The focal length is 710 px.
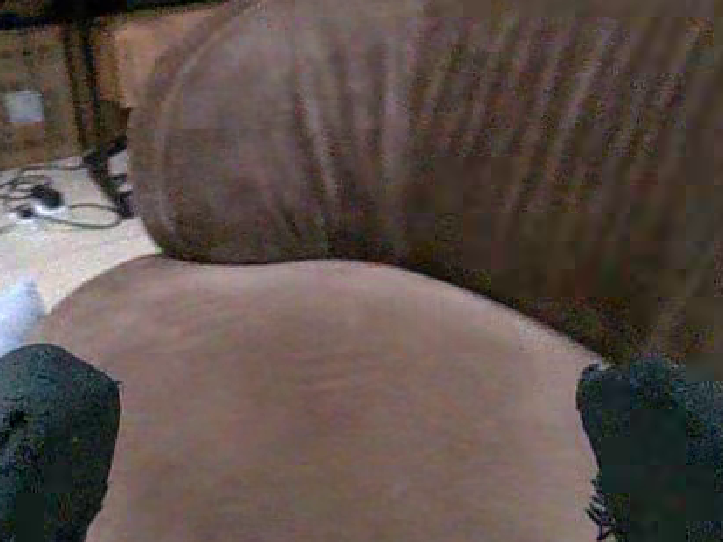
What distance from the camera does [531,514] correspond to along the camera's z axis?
479 mm

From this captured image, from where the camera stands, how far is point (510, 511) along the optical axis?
1.569 ft

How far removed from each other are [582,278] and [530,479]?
0.811 feet

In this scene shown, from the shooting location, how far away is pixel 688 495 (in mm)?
82

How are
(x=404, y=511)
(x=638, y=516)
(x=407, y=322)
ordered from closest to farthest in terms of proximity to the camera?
(x=638, y=516), (x=404, y=511), (x=407, y=322)

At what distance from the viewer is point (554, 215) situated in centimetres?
70.4

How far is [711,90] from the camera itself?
61.6 centimetres

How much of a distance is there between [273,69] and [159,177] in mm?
171

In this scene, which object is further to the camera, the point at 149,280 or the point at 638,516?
the point at 149,280

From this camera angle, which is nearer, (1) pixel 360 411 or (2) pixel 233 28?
(1) pixel 360 411

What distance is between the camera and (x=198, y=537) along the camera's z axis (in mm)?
439

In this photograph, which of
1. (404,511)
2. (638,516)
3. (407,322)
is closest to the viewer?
(638,516)

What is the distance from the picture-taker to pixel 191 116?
2.491 feet

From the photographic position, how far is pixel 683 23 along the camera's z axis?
64.8cm

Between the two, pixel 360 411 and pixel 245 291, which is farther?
pixel 245 291

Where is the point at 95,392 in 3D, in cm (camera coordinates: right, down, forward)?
(-3.4, 1.6, 8.7)

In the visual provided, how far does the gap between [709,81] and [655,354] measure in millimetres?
230

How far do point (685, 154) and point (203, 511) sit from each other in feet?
1.581

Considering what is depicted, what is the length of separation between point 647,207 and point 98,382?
2.042 feet

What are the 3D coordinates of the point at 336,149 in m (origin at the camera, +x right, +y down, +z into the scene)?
(-0.030, -0.134, 0.801)

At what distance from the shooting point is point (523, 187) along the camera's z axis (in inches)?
28.47

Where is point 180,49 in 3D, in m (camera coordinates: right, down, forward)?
(-0.201, -0.244, 0.783)

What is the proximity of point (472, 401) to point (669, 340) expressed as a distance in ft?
0.597
